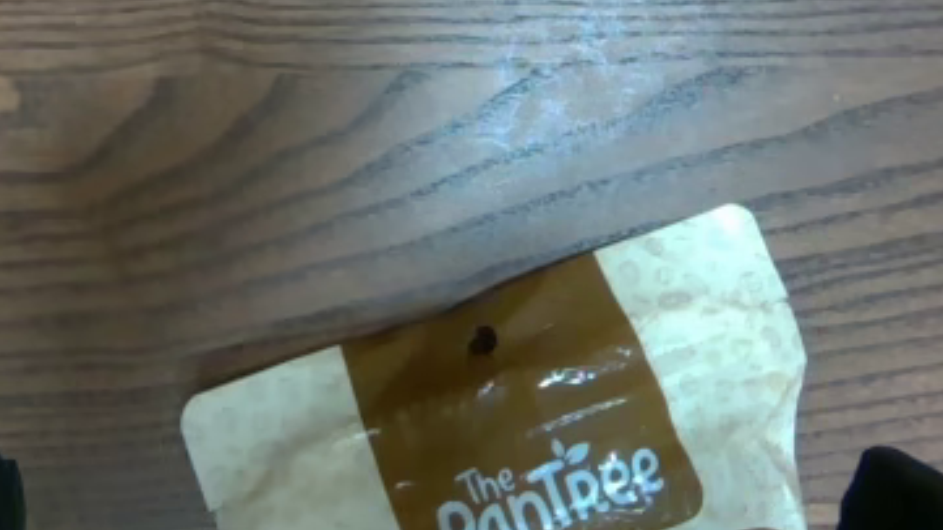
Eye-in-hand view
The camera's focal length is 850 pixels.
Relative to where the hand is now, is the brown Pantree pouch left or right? right
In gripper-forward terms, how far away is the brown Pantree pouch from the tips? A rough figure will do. about 8 cm
